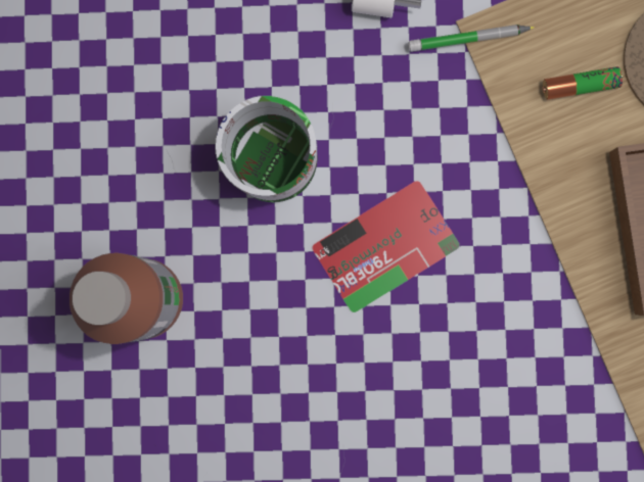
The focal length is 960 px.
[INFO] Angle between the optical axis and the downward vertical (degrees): 4
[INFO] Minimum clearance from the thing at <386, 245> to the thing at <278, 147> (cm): 3.4
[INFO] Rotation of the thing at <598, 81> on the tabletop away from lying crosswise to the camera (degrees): 9
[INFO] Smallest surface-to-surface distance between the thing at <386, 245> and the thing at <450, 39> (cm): 8.8
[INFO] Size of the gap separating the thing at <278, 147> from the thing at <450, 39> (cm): 8.8
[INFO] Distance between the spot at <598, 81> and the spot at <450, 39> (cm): 10.2
